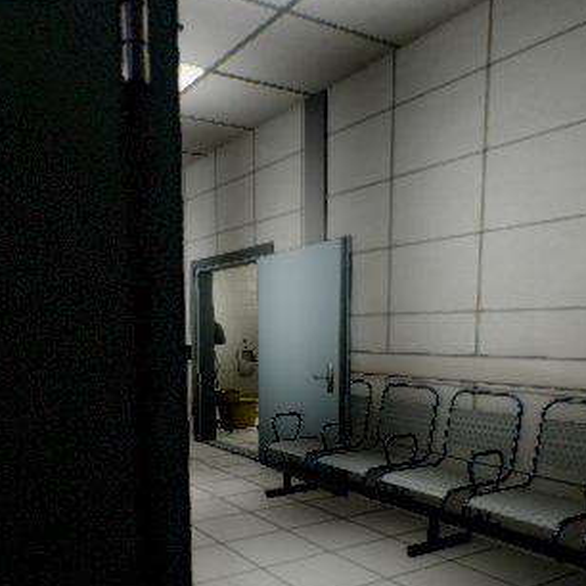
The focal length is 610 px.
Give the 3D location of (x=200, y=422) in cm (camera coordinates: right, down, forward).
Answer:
(-115, 162, 731)

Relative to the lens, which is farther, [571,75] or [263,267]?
[263,267]

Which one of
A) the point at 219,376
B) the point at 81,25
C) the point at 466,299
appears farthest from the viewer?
the point at 219,376

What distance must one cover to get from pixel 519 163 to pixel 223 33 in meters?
2.09

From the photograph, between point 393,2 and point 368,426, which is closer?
point 393,2

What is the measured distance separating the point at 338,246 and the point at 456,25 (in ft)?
5.13

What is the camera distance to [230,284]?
38.8ft

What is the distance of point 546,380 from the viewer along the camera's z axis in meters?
3.55

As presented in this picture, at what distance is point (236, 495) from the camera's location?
15.9 feet

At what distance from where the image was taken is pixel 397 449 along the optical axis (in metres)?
4.54

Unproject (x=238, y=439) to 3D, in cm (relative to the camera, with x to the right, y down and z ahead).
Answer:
(-70, 188, 752)

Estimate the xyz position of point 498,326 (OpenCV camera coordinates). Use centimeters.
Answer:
(126, 24, 390)

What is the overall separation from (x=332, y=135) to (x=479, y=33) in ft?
4.79

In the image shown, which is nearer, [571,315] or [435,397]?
[571,315]

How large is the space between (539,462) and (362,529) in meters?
1.24

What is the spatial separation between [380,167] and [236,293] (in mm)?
7276

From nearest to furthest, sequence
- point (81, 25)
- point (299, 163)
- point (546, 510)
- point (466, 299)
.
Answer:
point (81, 25) → point (546, 510) → point (466, 299) → point (299, 163)

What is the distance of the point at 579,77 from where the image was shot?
143 inches

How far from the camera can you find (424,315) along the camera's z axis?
441cm

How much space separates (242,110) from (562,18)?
283 centimetres

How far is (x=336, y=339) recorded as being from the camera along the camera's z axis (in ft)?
15.9

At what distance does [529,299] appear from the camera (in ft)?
12.3

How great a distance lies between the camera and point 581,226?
11.6 ft
